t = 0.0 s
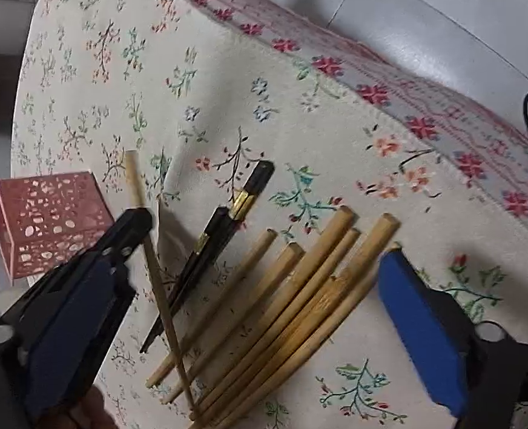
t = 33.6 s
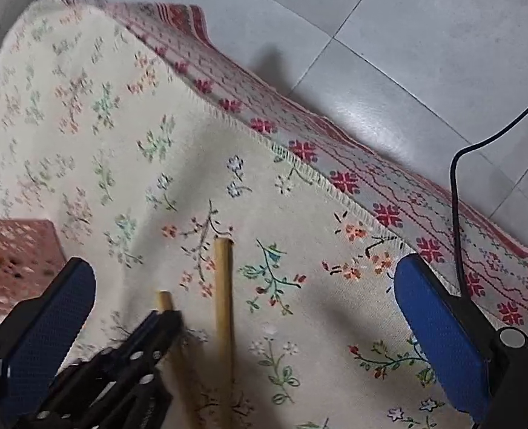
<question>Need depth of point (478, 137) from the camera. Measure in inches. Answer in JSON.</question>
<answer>{"estimate_in": 14.5}</answer>
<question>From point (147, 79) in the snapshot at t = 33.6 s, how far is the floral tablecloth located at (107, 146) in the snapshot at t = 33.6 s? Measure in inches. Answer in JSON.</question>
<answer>{"estimate_in": 2.7}</answer>
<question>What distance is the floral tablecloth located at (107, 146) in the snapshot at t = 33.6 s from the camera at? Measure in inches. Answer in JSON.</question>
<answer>{"estimate_in": 10.8}</answer>
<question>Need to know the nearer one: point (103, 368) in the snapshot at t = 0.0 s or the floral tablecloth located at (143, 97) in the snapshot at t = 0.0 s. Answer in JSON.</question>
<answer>{"estimate": "floral tablecloth located at (143, 97) in the snapshot at t = 0.0 s"}</answer>
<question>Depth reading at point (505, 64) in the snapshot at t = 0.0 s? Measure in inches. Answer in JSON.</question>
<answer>{"estimate_in": 12.3}</answer>
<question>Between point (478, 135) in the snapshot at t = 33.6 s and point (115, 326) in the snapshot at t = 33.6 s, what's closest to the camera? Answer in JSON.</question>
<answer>{"estimate": "point (115, 326) in the snapshot at t = 33.6 s"}</answer>
